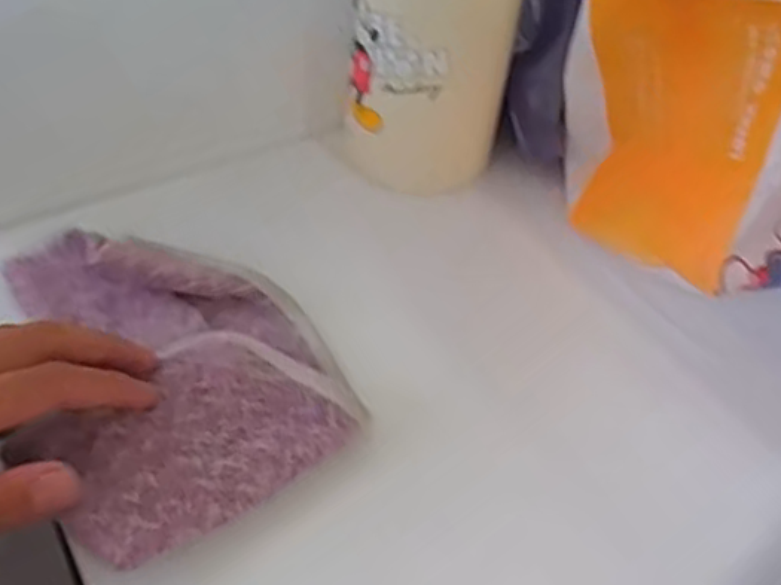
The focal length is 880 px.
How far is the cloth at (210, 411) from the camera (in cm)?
37.7
